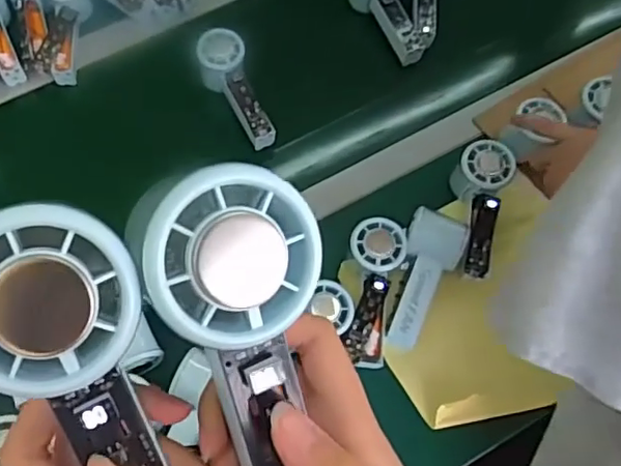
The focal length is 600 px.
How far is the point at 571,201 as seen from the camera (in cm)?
34.5

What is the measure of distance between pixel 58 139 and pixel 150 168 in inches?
5.19

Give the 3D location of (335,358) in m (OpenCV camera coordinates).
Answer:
(0.008, 0.048, 0.232)

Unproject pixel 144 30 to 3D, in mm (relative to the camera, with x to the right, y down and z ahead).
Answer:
(-223, -267, 780)

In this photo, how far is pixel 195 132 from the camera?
29.95 inches

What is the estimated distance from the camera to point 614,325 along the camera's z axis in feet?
1.13

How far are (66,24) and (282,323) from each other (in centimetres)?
67.9

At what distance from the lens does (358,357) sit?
608mm

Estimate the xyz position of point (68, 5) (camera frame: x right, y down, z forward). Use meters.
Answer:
(-0.311, -0.290, 0.742)

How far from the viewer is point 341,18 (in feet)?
2.71

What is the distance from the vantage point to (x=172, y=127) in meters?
0.77

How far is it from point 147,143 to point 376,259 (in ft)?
1.15

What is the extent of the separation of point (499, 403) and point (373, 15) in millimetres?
503

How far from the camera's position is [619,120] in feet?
1.03

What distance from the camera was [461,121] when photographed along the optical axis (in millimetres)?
773

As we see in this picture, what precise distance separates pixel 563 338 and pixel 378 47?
0.53m

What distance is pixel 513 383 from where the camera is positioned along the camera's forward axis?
618mm

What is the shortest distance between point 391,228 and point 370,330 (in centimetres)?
10.9
